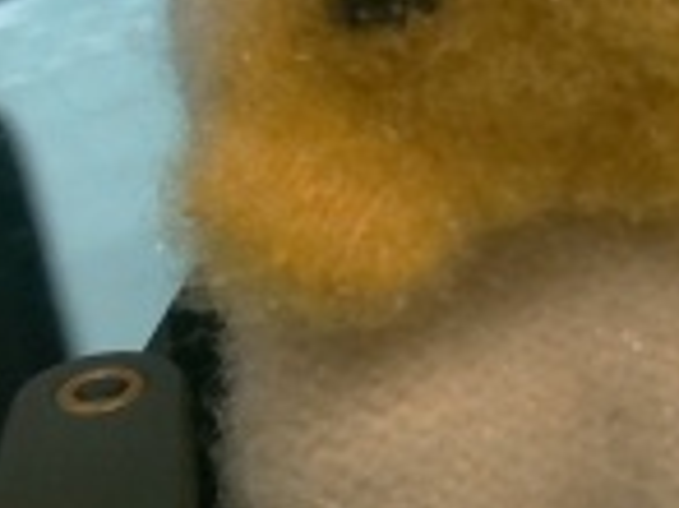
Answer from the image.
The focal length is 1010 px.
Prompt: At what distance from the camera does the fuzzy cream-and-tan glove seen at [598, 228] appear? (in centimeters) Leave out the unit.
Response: 6.6

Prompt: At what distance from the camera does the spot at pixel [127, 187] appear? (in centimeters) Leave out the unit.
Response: 26.0

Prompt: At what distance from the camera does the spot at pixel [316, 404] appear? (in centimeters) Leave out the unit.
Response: 6.9

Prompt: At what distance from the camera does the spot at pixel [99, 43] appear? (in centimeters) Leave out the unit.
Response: 27.8

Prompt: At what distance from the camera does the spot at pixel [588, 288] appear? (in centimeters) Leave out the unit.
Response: 6.7

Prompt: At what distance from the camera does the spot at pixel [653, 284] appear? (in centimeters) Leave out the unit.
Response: 6.6

